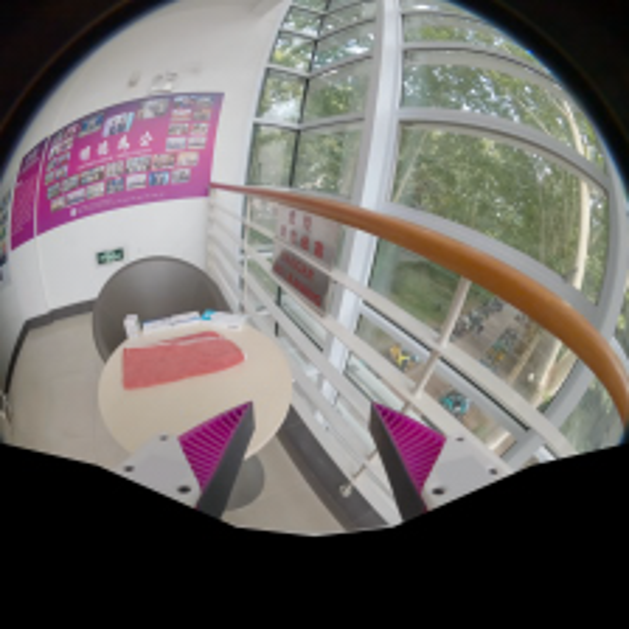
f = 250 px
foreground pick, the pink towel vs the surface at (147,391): the surface at (147,391)
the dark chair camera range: 115.8 cm
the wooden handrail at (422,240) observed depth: 40.2 cm
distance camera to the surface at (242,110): 177.3 cm
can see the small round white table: yes
